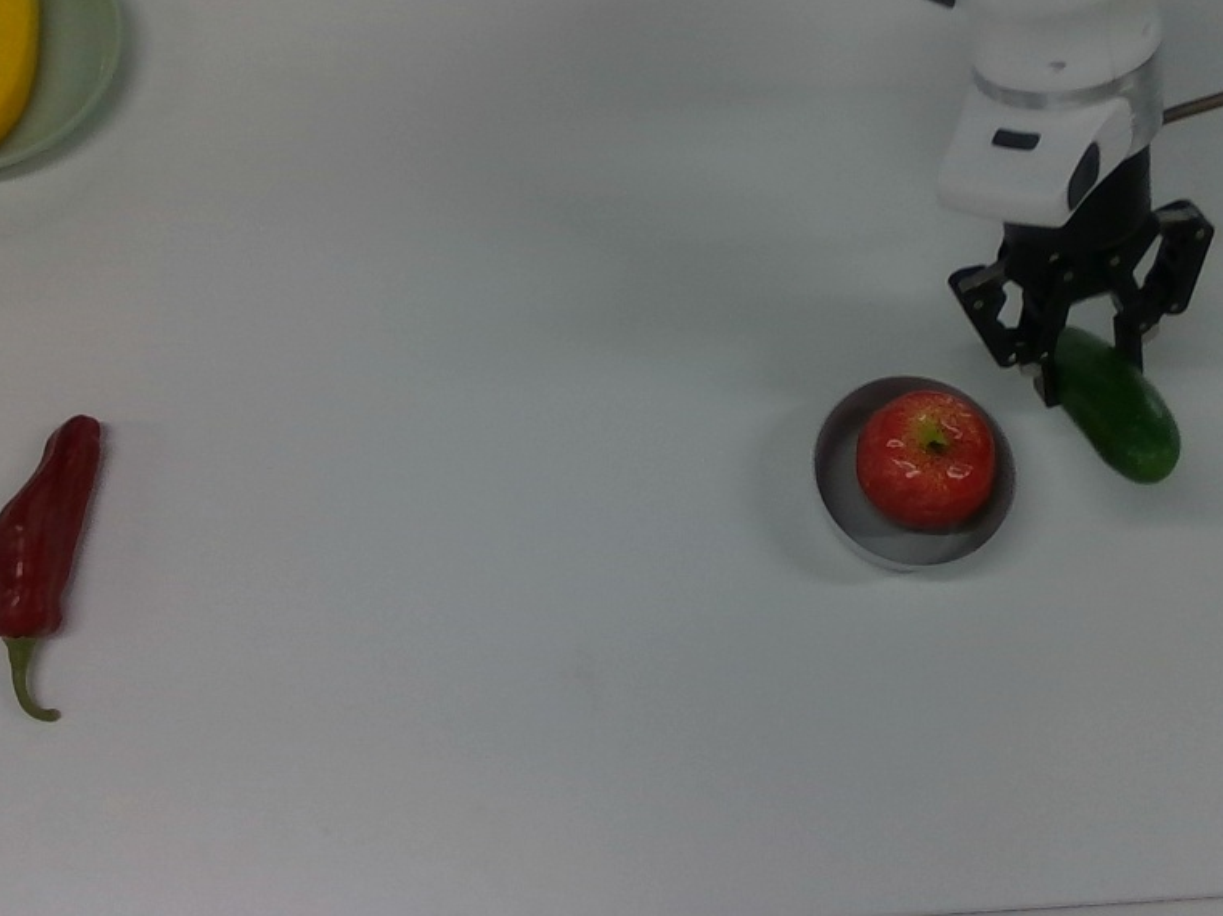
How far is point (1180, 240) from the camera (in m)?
0.771
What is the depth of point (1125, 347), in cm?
81.8
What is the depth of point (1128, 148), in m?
0.683
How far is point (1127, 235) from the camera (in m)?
0.724
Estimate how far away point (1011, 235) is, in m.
0.751
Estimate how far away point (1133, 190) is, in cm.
71.1
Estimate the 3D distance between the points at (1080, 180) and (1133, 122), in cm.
4.5
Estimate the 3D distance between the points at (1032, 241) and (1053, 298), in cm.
4.6
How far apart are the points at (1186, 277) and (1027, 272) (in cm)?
9.4
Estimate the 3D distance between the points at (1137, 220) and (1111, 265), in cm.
4.0
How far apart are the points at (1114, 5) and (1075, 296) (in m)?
0.193
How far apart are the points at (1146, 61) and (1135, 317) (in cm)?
18.0
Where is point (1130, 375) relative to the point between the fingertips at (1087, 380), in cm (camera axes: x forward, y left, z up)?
-1.1, -2.2, 0.3
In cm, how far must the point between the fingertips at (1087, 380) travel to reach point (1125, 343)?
3.4
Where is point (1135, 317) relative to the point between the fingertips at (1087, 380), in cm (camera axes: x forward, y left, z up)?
-4.2, -1.4, 3.6
